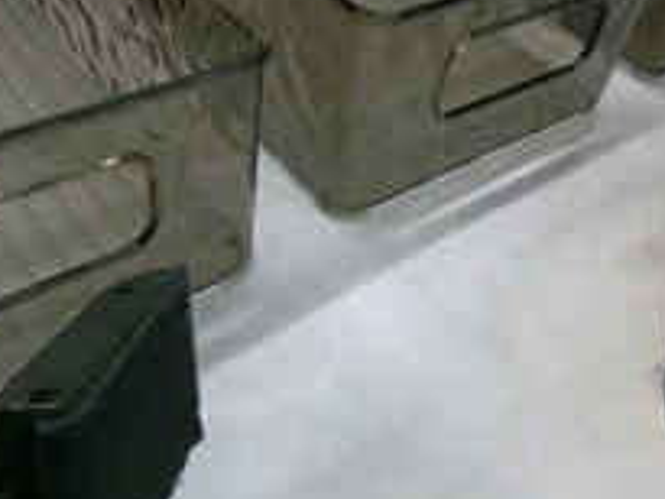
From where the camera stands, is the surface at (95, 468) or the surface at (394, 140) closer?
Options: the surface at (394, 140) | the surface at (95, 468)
the surface at (95, 468)
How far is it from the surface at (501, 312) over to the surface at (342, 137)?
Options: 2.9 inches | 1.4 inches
2.9 inches
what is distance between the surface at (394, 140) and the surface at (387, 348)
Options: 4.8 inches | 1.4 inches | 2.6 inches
2.6 inches
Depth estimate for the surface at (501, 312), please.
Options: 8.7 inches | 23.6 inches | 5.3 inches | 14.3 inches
8.7 inches
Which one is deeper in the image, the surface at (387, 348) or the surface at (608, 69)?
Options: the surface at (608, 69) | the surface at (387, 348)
the surface at (608, 69)
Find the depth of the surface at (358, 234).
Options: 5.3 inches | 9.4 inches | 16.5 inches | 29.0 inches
9.4 inches
